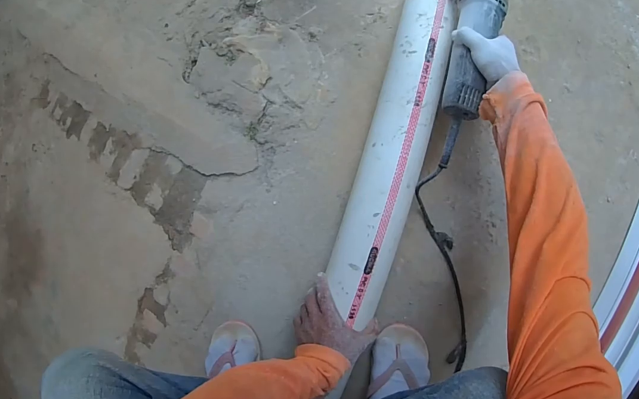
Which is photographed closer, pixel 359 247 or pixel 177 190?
pixel 359 247

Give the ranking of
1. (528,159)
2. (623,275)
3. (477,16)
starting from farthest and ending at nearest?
(623,275) → (477,16) → (528,159)

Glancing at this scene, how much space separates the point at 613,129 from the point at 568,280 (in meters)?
0.455

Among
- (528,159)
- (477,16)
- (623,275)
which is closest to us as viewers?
(528,159)

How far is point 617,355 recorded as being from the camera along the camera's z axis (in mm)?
480

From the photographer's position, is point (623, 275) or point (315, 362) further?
point (623, 275)

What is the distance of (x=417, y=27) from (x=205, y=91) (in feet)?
1.241

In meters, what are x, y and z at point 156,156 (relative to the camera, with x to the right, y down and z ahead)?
(-0.311, -0.077, 0.649)

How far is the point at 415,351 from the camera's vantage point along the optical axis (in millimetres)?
553

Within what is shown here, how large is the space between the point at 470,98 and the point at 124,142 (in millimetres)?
632

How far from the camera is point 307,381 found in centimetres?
41.0

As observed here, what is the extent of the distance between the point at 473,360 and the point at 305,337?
30.6 cm

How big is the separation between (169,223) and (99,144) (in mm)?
247

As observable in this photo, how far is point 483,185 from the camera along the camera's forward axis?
0.561 meters

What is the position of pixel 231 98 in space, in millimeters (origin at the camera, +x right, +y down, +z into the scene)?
(-151, -171, 597)

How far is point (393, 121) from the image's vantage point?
48.7cm

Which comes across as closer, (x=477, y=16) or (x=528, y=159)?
(x=528, y=159)

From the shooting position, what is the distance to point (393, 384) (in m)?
0.524

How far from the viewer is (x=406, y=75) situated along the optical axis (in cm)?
48.3

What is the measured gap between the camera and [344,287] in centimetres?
49.7

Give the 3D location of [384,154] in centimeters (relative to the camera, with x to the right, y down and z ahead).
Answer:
(8.8, -6.0, 48.9)

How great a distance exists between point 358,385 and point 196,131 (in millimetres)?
539

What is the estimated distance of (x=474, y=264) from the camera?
0.549m
